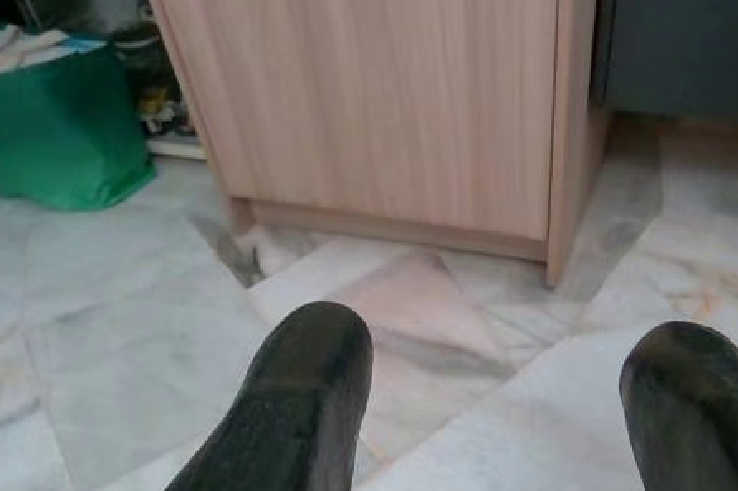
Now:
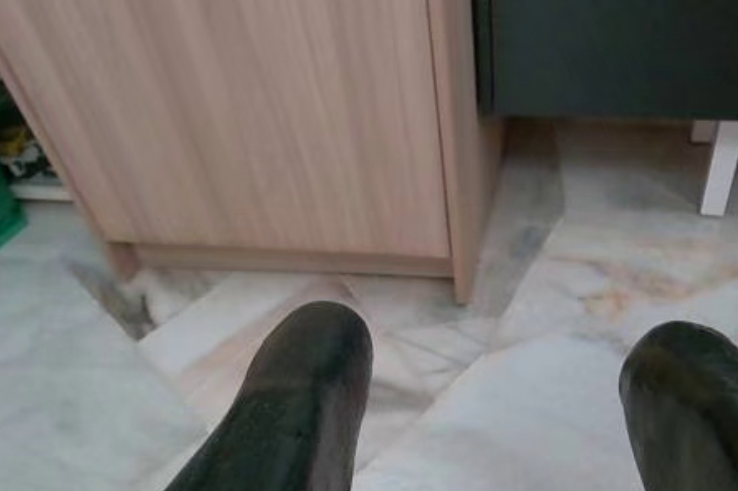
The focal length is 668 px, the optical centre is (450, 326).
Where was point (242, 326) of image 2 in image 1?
[343, 286]
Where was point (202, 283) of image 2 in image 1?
[308, 243]
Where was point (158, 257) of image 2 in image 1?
[271, 215]
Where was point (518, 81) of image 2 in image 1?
[631, 77]
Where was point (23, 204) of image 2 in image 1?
[155, 158]
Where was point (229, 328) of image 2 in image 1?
[331, 286]
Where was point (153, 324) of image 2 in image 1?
[261, 275]
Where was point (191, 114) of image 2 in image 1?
[323, 83]
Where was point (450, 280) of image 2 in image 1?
[543, 263]
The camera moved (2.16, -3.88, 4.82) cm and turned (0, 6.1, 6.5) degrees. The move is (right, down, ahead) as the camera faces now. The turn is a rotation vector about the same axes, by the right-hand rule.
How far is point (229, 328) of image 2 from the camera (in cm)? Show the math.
Match in image 1: (331, 286)
Lens distortion: small
Corrected for the turn = (331, 286) rotated by (0, -6.1, -6.5) degrees = (252, 303)
Parallax in y = 303 - 328 = -25 px
Pixels from centre = 303 - 326 = -23 px
Depth = (focal length · move down - pixels from centre · move ahead) / parallax = (668 · (-3.88) - (-23) · 4.82) / (-25) = (-2591.84 - (-110.86)) / (-25) = -2480.98 / (-25) = 99.2 cm
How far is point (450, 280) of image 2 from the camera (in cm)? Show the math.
Match in image 1: (543, 263)
Lens distortion: small
Corrected for the turn = (543, 263) rotated by (0, -6.1, -6.5) degrees = (464, 258)
Parallax in y = 258 - 280 = -22 px
Pixels from centre = 258 - 326 = -68 px
Depth = (focal length · move down - pixels from centre · move ahead) / parallax = (668 · (-3.88) - (-68) · 4.82) / (-22) = (-2591.84 - (-327.76)) / (-22) = -2264.08 / (-22) = 102.9 cm
